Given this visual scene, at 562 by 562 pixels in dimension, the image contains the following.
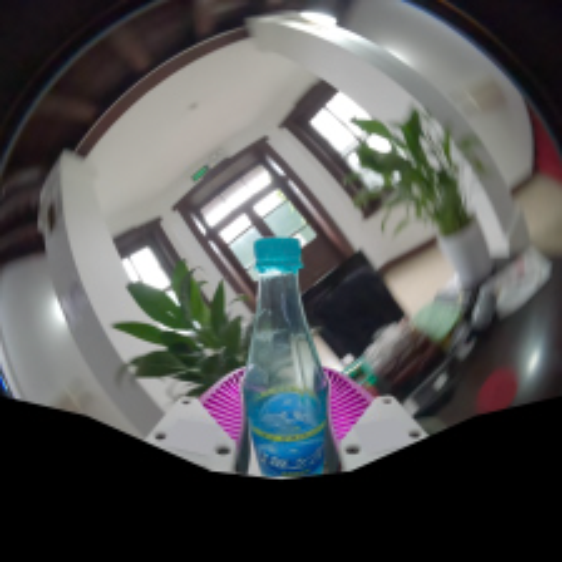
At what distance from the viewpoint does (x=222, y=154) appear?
10.231 feet

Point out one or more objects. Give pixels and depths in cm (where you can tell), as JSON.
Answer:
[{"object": "leafy green plant", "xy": [181, 322]}, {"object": "dark monitor", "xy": [357, 307], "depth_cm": 89.3}, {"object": "clear plastic water bottle", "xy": [284, 365]}, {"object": "white pot", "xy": [462, 254], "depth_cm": 41.8}]

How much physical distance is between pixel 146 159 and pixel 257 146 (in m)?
1.74

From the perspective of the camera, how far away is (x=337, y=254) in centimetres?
358.1

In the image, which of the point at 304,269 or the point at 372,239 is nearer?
the point at 372,239

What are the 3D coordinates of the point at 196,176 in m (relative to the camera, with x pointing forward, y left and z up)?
(3.166, 1.423, 1.713)

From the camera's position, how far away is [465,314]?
337mm

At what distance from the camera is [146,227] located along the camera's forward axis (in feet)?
9.93

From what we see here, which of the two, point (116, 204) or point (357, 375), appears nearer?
point (357, 375)

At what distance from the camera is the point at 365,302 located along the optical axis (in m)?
0.88

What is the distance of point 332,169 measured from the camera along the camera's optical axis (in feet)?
9.82

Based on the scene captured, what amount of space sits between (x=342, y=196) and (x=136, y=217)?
138.43 inches

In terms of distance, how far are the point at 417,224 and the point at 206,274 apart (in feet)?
11.53

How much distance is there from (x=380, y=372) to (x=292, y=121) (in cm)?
370.9

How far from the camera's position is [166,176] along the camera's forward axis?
2.83m

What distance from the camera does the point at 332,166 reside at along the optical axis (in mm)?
2979

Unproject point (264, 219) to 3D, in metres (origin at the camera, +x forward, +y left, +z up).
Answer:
(3.590, 0.299, 1.014)

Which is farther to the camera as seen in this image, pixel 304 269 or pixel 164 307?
pixel 304 269
